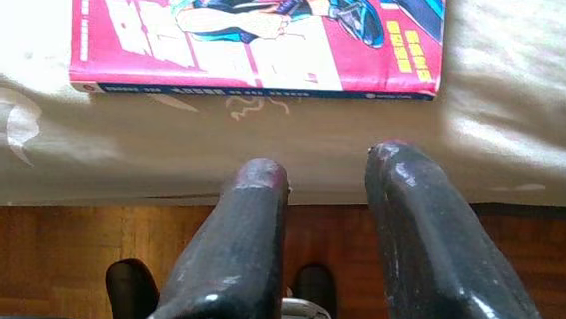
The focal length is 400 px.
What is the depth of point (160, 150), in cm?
26.9
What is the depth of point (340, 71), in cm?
22.9
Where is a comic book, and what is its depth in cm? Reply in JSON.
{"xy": [342, 36], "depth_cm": 22.8}
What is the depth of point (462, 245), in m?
0.062
